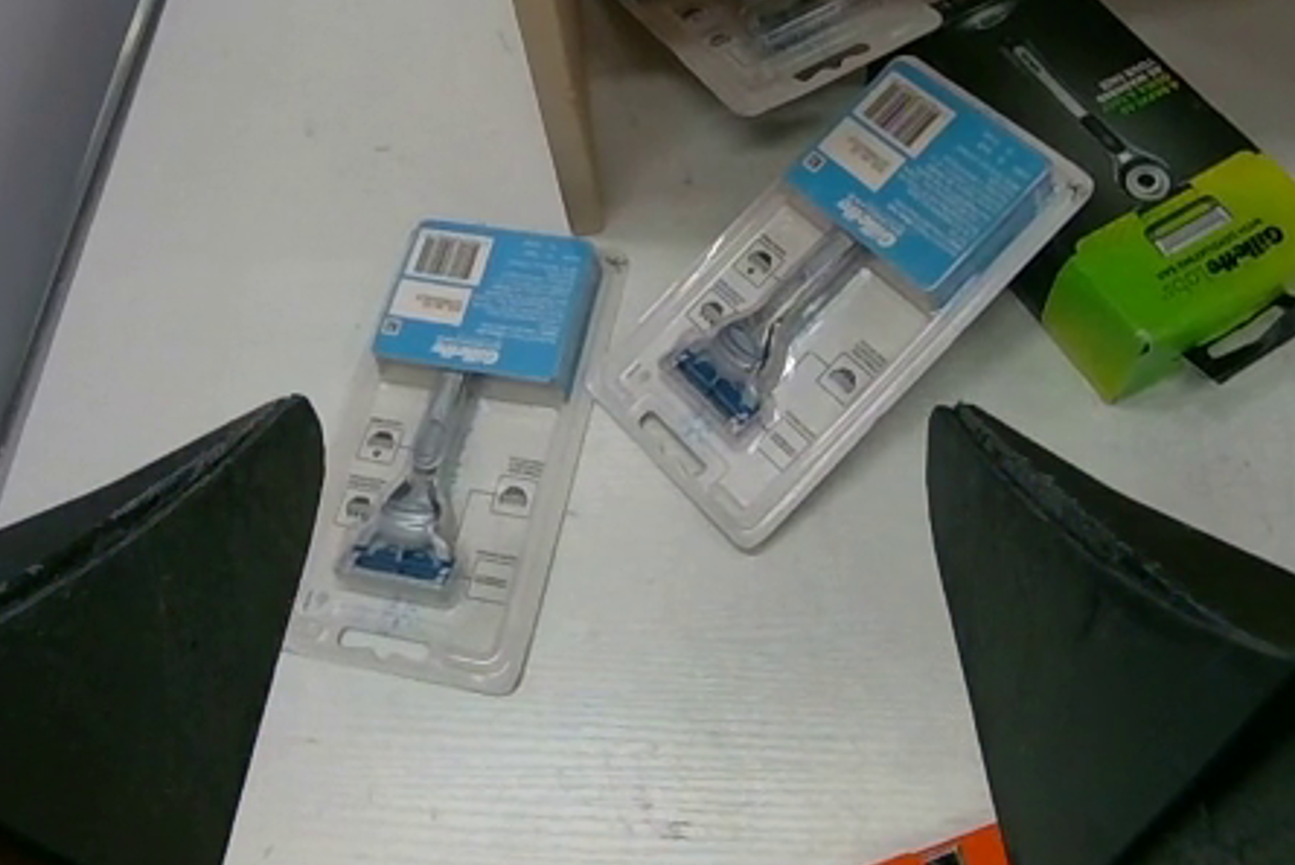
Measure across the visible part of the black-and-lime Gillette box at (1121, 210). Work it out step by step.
Real size ≈ 18.6 cm
Endpoints: (941, 30), (1264, 353)
Size in pixels = √((1264 − 941)² + (353 − 30)²) = 457 px
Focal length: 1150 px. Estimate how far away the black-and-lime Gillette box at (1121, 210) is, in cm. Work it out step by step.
Depth = focal length × real size / size in pixels = 1150 × 18.6 / 457 = 46.8 cm
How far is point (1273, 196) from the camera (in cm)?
44.2
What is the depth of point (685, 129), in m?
0.55
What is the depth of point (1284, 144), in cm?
52.0
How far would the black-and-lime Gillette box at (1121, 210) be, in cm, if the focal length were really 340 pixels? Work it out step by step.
Depth = focal length × real size / size in pixels = 340 × 18.6 / 457 = 13.8 cm
